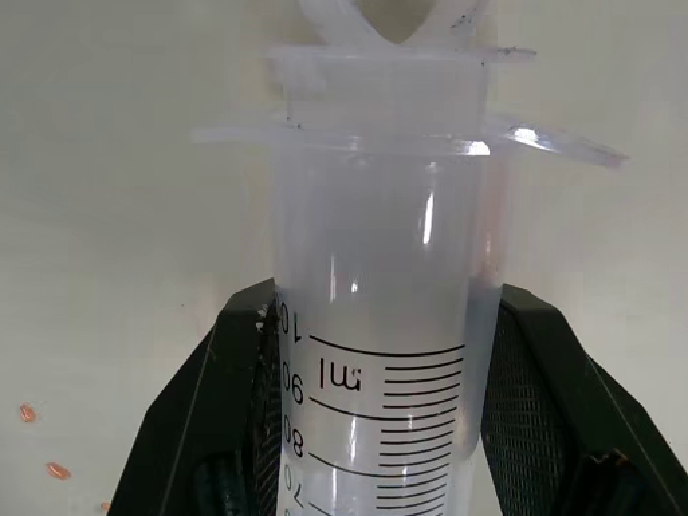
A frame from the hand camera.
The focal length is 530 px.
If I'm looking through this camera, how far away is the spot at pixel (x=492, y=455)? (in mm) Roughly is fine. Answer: 92 mm.
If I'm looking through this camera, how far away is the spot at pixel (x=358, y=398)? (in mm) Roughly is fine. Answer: 81 mm.
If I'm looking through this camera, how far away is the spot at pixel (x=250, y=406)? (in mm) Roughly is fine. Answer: 66 mm.
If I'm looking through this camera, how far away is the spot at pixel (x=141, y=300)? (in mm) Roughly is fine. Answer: 120 mm.
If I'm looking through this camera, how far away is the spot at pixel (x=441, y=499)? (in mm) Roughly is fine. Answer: 89 mm.
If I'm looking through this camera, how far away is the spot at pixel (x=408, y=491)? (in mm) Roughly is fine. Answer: 85 mm.
